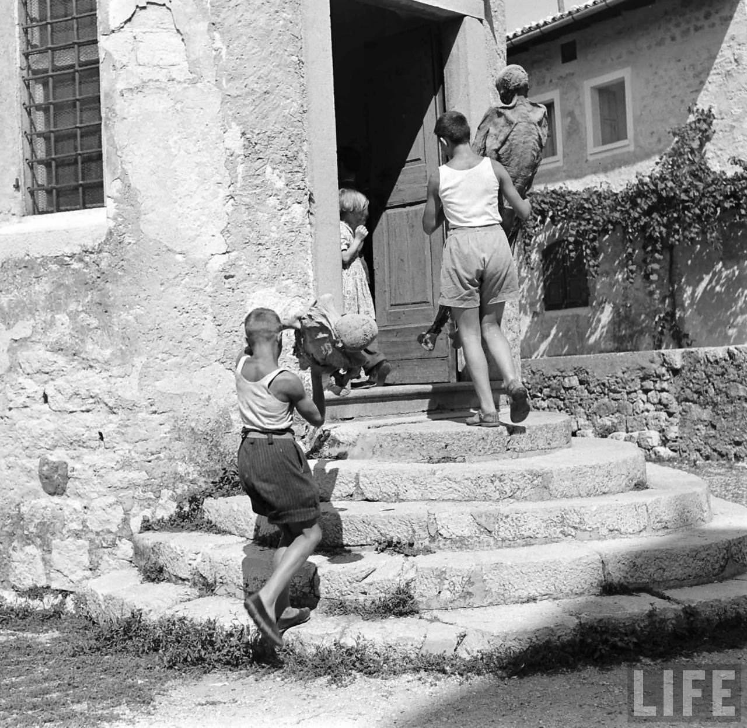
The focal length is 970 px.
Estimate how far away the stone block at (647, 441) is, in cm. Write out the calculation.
Endpoints: (637, 441), (661, 441)
Real span ≈ 29.7 cm
Apparent span = 661 − 637 = 24 px
Depth = focal length × real span ÷ apparent span = 970 × 29.7 ÷ 24 = 1200.4 cm
